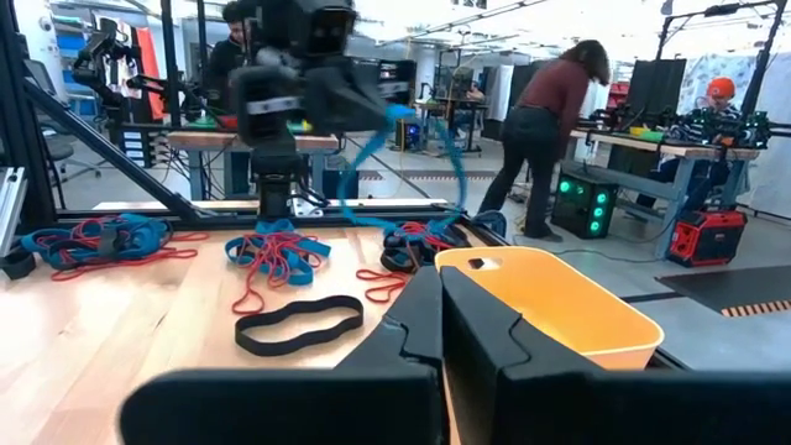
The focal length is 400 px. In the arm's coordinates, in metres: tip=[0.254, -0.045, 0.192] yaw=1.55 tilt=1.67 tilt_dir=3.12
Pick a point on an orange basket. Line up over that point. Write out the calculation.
Orange basket: at (559, 298)
Going straight down, the gripper lands: below the picture
Offset right in the picture ≈ 0.185 m
Offset up in the picture ≈ 0.309 m
Picture right, in the arm's axes = (cos(yaw), sin(yaw)) = (cos(1.55), sin(1.55)) = (0.021, 1.000)
Picture up, in the arm's axes = (-sin(yaw), cos(yaw)) = (-1.000, 0.021)
Move = offset right * picture right + offset up * picture up = 0.185 * (0.021, 1.000) + 0.309 * (-1.000, 0.021) = (-0.305, 0.191) m
Target = tip + move = (0.254, -0.045) + (-0.305, 0.191) = (-0.051, 0.146) m
Distance to move = sqrt((-0.305)^2 + 0.191^2) = 0.360 m
Lined up before the move (within 0.02 m)? 0.360 >= 0.02, so no
